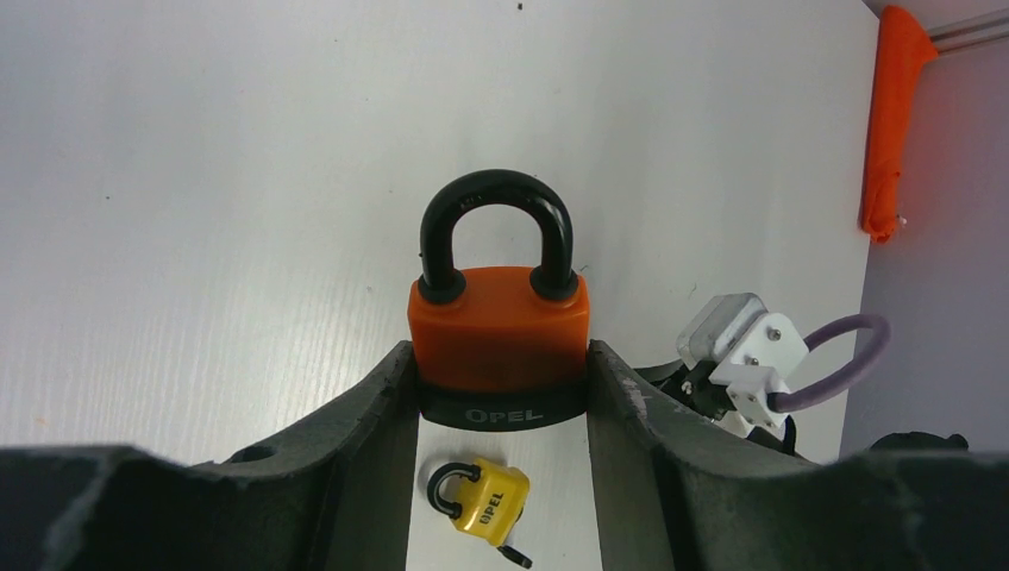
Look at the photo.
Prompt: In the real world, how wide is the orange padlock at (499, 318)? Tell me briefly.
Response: About 42 millimeters across.

